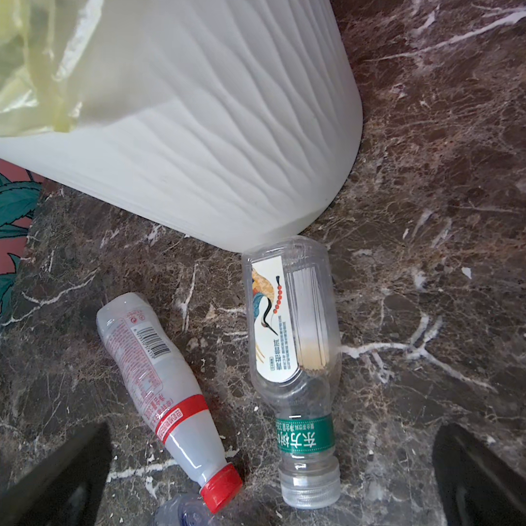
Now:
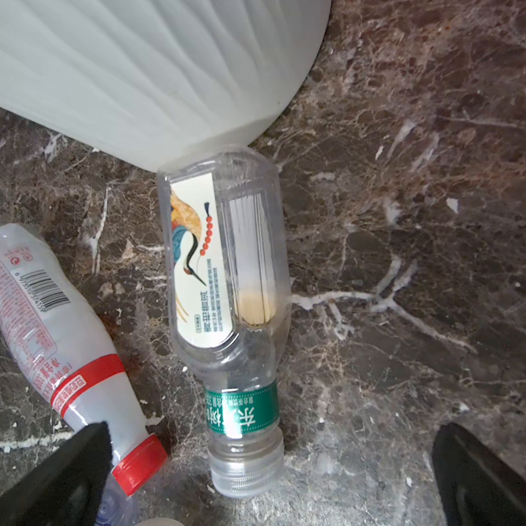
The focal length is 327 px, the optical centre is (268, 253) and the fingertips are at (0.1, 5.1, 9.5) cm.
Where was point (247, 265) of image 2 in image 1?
[306, 321]
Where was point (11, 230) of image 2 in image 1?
[129, 297]
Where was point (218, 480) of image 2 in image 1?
[287, 494]
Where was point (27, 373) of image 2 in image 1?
[140, 406]
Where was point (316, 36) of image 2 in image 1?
[352, 150]
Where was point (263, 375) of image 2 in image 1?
[320, 411]
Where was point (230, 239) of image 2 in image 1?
[294, 301]
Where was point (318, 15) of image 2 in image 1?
[352, 138]
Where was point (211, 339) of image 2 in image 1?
[282, 375]
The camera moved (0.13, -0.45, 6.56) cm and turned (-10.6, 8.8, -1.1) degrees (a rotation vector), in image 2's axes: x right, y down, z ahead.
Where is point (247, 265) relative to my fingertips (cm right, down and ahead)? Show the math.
Match in image 1: (306, 321)
Lens distortion: small
Without the rotation = (306, 321) rotated by (10.6, -8.8, 1.1) degrees = (254, 259)
Parallax in x = 254 - 247 = 7 px, too small to triangulate
Depth ≈ 15.5 cm
Right of the camera = (x - centre x) · depth / focal length = (247 - 268) · 15.5 / 327 = -1.0 cm
Down from the camera = (y - centre y) · depth / focal length = (265 - 253) · 15.5 / 327 = 0.6 cm
From the fingertips = (right, down, depth) - fingertips = (-1.0, 0.6, 15.5) - (0.1, 5.1, 9.5) = (-1.1, -4.5, 6.0) cm
Would the fingertips close on that exact spot? no
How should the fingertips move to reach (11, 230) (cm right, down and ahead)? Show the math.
Match in image 1: (129, 297)
Lens distortion: small
Without the rotation = (129, 297) rotated by (10.6, -8.8, 1.1) degrees = (66, 234)
Parallax in x = 66 - 11 = 55 px
Pixels from centre = 66 - 268 = -202 px
Depth = (focal length · move right - pixels from centre · move ahead) / parallax = (327 · 0.13 - (-202) · 6.56) / 55 = (42.51 - (-1325.12)) / 55 = 1367.63 / 55 = 24.9 cm
Right of the camera ≈ -19.7 cm
Down from the camera ≈ -1.6 cm
From the fingertips = (right, down, depth) - fingertips = (-19.7, -1.6, 24.9) - (0.1, 5.1, 9.5) = (-19.8, -6.7, 15.4) cm
Would the fingertips close on that exact spot? no
